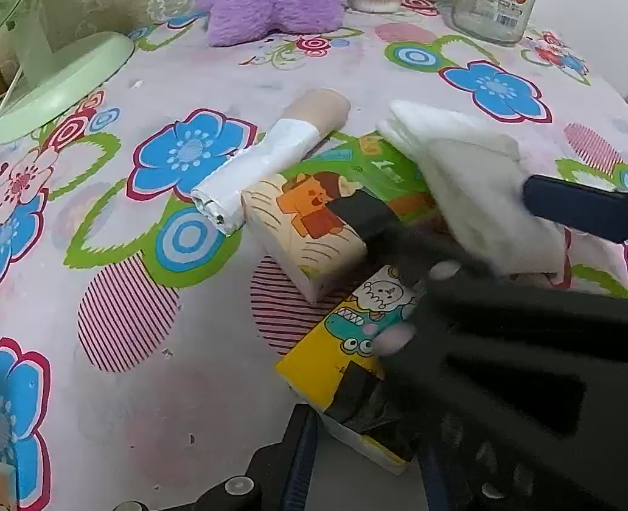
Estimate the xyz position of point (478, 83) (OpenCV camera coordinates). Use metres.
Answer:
(0.118, -0.136, 0.244)

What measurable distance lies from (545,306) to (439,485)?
0.046 metres

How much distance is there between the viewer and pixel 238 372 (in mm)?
132

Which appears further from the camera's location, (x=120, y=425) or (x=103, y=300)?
(x=103, y=300)

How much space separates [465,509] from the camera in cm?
5.9

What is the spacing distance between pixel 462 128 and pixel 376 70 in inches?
5.28

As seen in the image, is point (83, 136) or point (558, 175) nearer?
point (558, 175)

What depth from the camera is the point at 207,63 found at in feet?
0.892

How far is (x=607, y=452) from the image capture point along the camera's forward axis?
3.2 centimetres

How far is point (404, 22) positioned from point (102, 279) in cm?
33.8

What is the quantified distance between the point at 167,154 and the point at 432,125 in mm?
147

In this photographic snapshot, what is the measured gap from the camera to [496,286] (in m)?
0.072

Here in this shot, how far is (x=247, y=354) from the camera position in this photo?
0.135 m

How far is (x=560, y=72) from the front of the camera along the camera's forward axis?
277 mm

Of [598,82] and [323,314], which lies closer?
[323,314]

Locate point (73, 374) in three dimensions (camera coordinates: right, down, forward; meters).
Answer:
(-0.108, 0.046, 0.133)

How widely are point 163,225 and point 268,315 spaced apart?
2.94 inches

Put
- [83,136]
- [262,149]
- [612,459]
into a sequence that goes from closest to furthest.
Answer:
[612,459] < [262,149] < [83,136]

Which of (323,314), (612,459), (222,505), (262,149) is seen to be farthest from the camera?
(262,149)

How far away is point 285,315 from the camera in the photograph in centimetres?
14.4

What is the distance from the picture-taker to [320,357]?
0.357ft

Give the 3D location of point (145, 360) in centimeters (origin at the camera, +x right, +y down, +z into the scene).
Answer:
(-6.9, 3.9, 13.6)

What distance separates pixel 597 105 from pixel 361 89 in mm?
221
